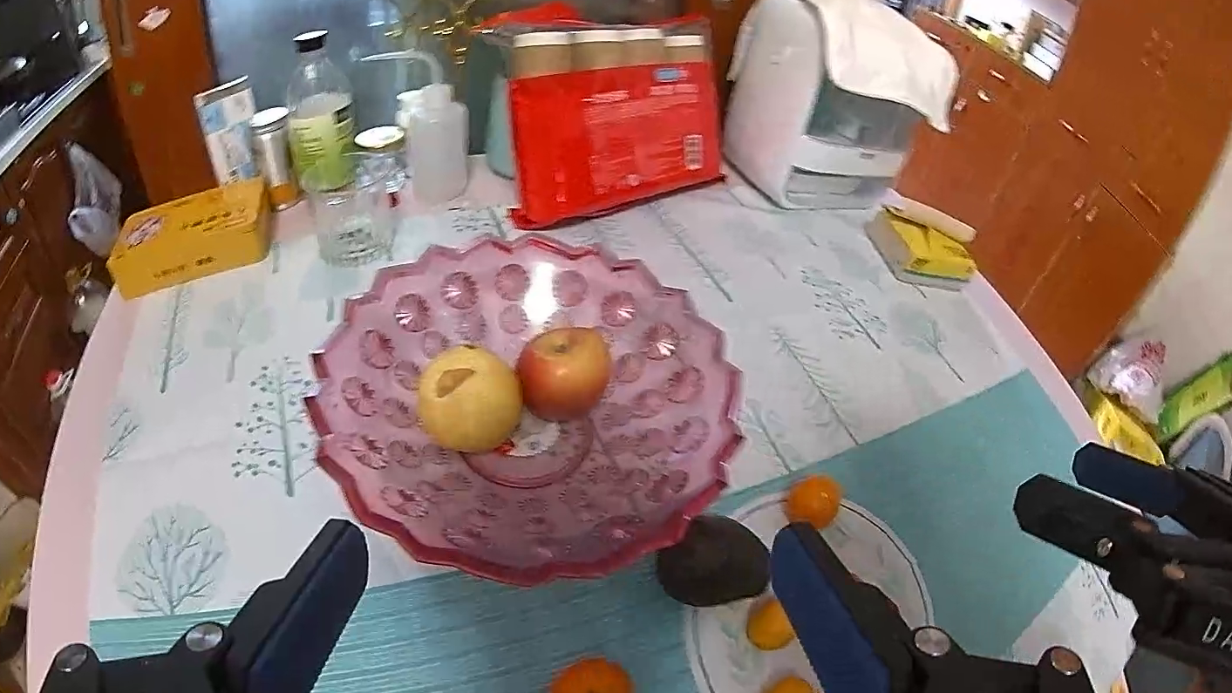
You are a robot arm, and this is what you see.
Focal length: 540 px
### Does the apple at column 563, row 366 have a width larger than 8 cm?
no

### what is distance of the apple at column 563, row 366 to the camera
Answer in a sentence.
The camera is 35.3 cm from the apple at column 563, row 366.

